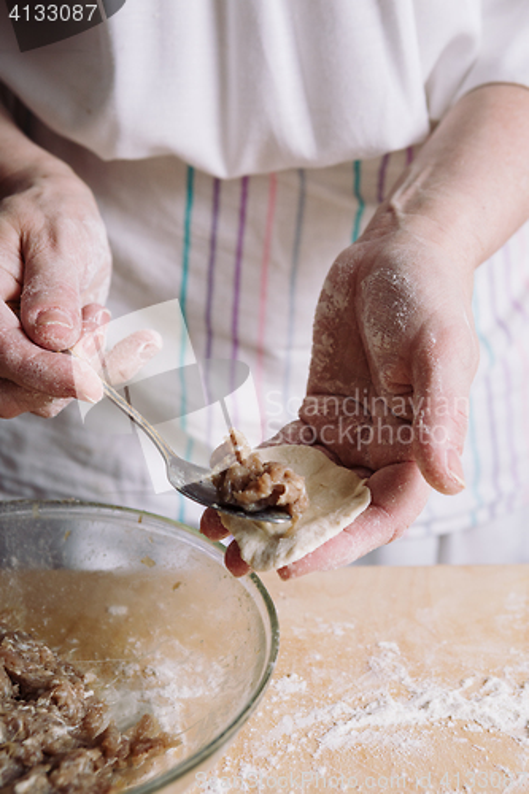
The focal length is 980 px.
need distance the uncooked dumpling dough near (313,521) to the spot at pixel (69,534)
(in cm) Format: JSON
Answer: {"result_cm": 12}
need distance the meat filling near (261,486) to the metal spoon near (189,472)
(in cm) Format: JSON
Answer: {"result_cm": 4}
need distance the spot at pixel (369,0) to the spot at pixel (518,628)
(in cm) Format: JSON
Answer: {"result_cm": 33}
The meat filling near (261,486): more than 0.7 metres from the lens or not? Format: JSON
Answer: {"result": false}
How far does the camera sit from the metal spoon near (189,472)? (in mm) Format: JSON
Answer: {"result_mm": 437}
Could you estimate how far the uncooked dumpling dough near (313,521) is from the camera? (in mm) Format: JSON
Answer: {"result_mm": 428}
